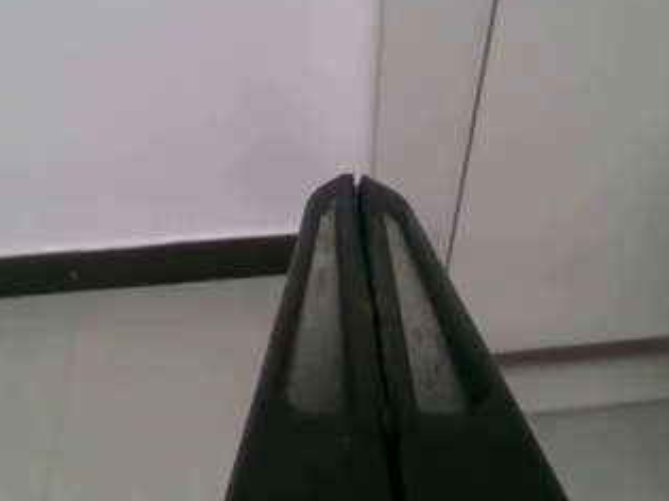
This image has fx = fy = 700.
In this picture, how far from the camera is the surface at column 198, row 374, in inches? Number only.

30

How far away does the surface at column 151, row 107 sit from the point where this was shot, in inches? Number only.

27

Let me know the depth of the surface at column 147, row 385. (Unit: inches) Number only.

30

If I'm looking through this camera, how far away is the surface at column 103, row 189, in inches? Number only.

29

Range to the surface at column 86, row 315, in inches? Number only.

32

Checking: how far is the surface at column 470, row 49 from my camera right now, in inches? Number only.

17

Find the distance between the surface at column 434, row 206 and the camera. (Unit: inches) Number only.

21

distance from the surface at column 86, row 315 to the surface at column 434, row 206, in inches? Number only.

19

